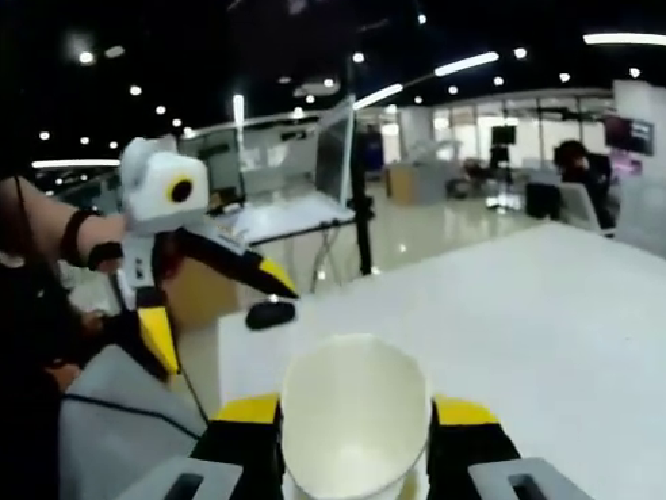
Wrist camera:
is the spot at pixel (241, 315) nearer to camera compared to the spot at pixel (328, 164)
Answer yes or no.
yes
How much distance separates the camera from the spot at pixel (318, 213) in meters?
Roughly 0.637 meters from the viewpoint.
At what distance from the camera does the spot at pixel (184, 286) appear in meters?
That's 1.755 meters.
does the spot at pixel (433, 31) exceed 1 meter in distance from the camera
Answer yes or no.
yes
